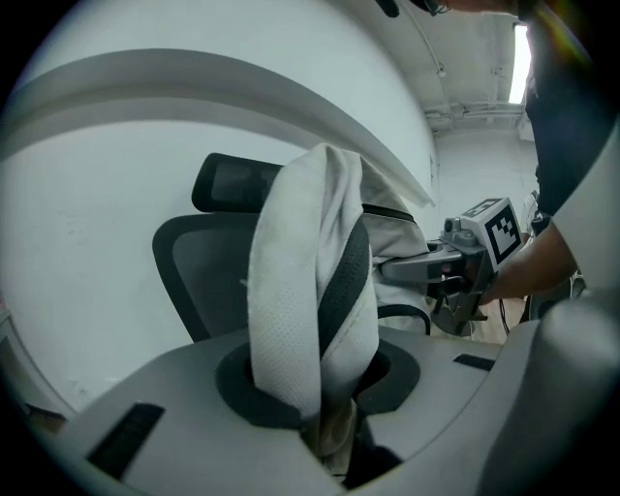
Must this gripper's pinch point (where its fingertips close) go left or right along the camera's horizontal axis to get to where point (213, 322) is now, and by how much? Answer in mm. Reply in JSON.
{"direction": "left", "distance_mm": 257}

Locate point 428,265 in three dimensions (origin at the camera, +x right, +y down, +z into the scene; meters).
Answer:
(0.141, 0.022, 0.146)

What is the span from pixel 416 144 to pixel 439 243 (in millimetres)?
1725

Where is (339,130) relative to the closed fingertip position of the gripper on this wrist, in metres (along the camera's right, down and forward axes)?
(0.137, -0.636, 0.496)

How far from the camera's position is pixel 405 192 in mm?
1398

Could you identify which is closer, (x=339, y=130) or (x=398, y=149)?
(x=339, y=130)

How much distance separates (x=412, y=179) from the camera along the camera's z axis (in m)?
1.187

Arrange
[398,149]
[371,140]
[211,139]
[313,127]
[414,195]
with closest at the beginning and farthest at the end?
[211,139] < [313,127] < [371,140] < [398,149] < [414,195]

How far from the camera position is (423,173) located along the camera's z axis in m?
1.392

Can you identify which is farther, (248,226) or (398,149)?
(398,149)

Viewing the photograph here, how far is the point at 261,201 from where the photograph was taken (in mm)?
413

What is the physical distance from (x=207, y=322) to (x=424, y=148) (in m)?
2.612

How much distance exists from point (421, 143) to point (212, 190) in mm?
2261

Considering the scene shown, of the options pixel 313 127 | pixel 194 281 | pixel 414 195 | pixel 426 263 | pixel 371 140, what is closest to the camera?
pixel 426 263

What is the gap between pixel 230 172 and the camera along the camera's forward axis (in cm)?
33.8

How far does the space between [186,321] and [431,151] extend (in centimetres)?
329.1

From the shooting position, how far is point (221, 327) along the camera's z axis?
32.3cm

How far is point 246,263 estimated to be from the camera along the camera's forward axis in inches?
15.38

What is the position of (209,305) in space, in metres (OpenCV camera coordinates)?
(-0.253, 0.147, 0.311)

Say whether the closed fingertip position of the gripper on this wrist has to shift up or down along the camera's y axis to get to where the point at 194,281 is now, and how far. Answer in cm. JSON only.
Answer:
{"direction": "down", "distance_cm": 2.8}

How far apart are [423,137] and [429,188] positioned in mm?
738

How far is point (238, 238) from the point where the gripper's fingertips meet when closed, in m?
0.340

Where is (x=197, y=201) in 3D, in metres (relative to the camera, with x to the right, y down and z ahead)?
(-0.257, -0.105, 0.276)

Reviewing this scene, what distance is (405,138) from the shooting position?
0.950 m

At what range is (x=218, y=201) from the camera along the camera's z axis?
32.5 cm

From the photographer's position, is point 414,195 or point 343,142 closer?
point 343,142

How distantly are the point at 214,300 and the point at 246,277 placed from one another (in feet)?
0.348
